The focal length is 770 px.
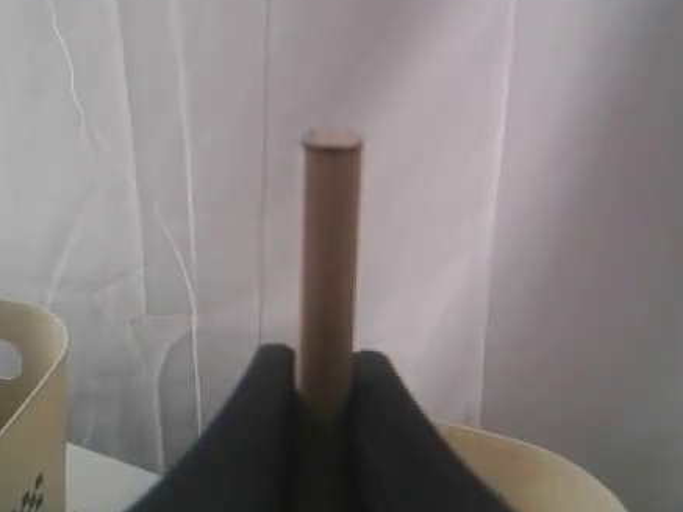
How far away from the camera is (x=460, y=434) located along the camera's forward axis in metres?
0.38

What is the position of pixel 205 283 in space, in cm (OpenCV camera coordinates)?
(-10.0, 2.0, 56.6)

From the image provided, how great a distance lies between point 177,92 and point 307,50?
10.5 cm

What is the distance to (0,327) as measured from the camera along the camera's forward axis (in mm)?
462

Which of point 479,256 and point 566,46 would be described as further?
point 479,256

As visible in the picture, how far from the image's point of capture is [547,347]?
0.46m

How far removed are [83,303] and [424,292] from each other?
29.3 centimetres

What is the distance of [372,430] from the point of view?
0.09 metres

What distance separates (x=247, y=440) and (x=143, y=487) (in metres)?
0.48

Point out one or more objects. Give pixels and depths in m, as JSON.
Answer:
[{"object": "chopstick", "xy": [332, 244], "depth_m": 0.095}]

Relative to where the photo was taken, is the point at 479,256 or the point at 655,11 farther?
the point at 479,256

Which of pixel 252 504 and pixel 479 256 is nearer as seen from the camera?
pixel 252 504

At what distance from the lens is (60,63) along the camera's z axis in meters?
0.53

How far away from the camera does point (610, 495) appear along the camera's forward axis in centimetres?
33.7

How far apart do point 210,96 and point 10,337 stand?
193 millimetres

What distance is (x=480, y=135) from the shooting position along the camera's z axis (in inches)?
16.98

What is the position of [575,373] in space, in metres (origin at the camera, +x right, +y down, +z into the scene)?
(0.136, 0.068, 0.461)

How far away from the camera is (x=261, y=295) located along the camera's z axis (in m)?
0.55
